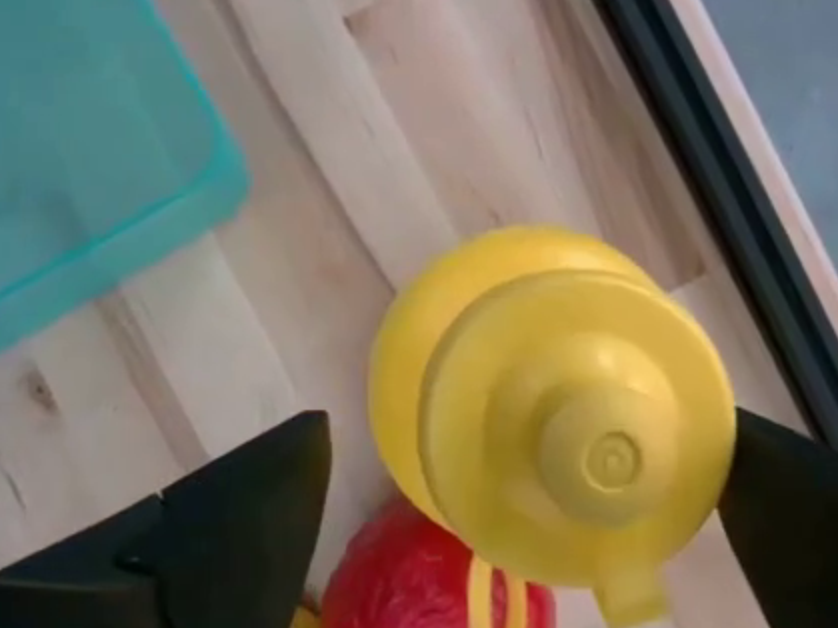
Explaining to a person looking back at the camera: is the red fruit located at x=397, y=587 on their left or right relative to the yellow bottle located at x=551, y=391? right
Would a depth camera at this viewpoint give the red fruit located at x=397, y=587 a lesser depth reading than the yellow bottle located at x=551, y=391? no
